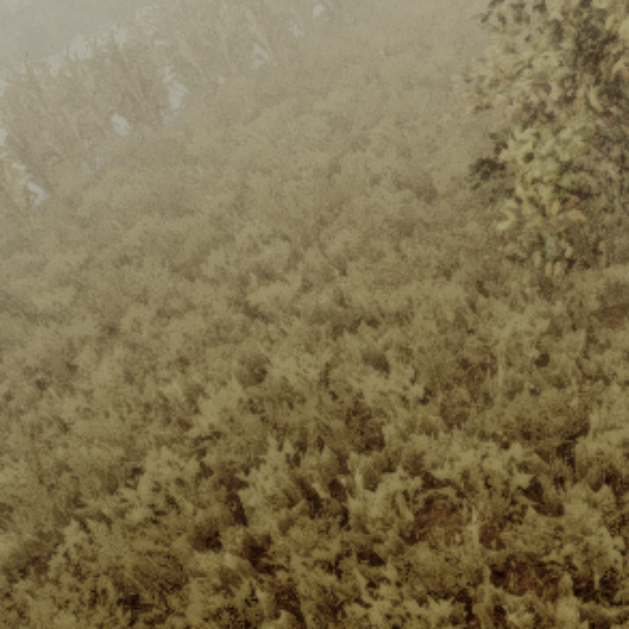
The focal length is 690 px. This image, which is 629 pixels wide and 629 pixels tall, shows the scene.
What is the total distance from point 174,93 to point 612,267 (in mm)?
12971

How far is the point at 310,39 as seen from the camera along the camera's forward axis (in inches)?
542

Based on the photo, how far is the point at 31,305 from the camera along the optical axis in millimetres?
9221

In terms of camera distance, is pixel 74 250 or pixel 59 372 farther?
pixel 74 250

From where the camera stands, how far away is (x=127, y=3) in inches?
991

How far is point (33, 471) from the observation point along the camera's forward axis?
5.94 meters

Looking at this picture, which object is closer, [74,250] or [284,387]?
[284,387]

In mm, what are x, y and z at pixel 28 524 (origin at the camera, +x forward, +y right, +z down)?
(5908, -2492, 1868)

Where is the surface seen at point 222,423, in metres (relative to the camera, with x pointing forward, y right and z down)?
(5.91, -0.79, 0.98)

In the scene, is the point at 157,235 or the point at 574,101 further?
the point at 157,235

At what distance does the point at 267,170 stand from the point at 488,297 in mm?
4872

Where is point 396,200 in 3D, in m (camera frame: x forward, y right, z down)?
(7.64, 0.89, -1.17)

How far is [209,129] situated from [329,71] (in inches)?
88.3

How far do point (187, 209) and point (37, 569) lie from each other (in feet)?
18.8

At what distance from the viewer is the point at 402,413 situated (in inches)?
203

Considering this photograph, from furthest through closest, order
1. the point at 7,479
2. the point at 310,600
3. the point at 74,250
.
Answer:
the point at 74,250, the point at 7,479, the point at 310,600

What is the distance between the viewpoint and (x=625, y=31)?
5148 mm

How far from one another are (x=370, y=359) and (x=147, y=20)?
46.2ft

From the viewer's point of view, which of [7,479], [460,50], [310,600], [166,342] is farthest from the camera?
[460,50]

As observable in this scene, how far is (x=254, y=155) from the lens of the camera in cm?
1039

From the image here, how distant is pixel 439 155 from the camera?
812cm

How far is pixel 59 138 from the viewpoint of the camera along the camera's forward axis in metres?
13.2

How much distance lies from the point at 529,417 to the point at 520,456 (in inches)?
16.1
